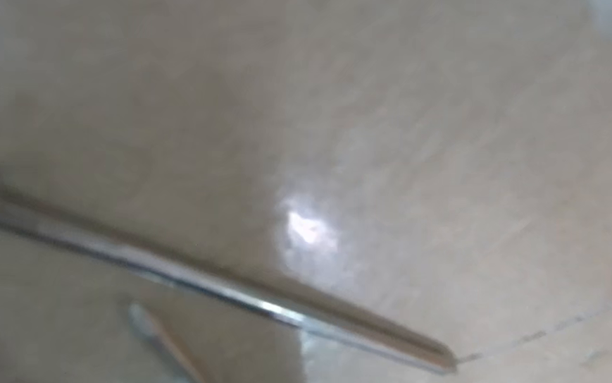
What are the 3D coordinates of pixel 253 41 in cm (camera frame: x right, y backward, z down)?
(-0.5, -4.1, -1.2)

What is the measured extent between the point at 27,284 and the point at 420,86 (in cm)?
4.4

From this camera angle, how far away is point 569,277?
69 mm

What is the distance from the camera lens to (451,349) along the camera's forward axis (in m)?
0.074

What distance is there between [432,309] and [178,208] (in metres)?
0.039

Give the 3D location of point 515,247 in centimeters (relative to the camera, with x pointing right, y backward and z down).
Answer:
(2.7, -6.3, 0.7)

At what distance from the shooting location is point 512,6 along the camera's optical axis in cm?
4.5

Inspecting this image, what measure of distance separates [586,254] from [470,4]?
0.134 feet

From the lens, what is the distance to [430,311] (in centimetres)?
6.7

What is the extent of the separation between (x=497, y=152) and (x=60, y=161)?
0.147 feet

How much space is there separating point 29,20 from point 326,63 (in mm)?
24

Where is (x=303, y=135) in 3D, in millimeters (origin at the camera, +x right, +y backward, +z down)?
(0, -47, -5)

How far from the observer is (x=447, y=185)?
55 millimetres

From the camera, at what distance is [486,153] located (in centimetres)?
5.3

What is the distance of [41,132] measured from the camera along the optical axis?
1.61 inches

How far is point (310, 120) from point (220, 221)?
14 millimetres

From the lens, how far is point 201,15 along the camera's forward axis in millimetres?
39

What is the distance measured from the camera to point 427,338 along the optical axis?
7.1 cm
